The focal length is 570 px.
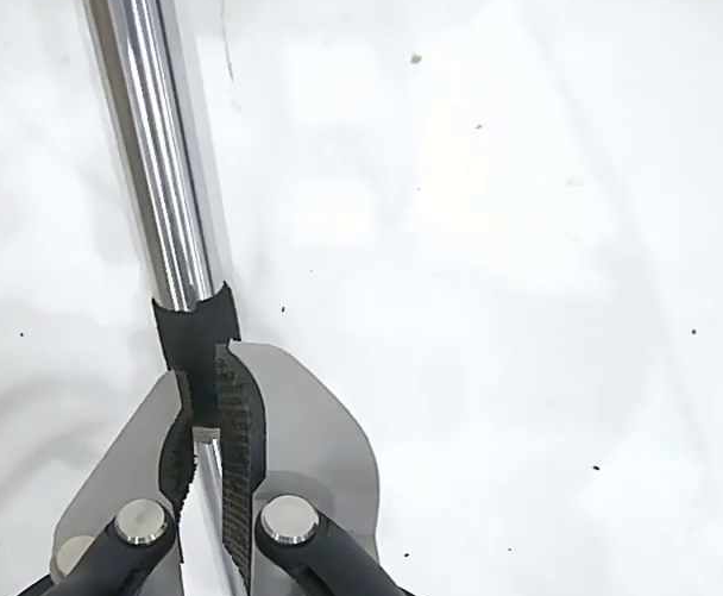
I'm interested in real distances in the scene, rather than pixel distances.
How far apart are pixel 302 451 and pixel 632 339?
0.108m

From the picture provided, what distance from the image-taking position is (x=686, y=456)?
0.187 m

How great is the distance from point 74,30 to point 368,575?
11.1cm

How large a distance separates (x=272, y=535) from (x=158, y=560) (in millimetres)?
17

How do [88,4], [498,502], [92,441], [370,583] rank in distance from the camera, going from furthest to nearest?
[498,502]
[92,441]
[88,4]
[370,583]

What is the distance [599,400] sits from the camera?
0.561 feet

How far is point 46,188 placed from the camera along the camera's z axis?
119 millimetres

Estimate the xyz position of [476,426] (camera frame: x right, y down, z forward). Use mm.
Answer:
(32, 38, 168)

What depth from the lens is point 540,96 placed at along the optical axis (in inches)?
5.16

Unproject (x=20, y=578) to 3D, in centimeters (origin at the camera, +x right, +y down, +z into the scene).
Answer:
(-11.3, 9.3, 16.5)

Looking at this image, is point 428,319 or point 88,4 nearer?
point 88,4

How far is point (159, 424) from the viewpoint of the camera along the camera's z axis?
0.102 m

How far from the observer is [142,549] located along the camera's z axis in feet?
0.250

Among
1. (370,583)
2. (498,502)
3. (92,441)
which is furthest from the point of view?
(498,502)

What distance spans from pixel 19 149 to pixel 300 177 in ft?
0.196

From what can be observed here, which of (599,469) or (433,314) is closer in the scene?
(433,314)

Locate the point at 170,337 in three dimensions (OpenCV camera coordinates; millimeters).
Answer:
(-43, 9, 123)

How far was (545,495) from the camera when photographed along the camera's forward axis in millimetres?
185

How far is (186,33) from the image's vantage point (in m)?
0.113

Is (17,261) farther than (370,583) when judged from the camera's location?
Yes

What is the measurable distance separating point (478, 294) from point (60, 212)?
101 mm

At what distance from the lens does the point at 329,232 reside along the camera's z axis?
0.443 ft

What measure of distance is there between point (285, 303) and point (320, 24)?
0.061m
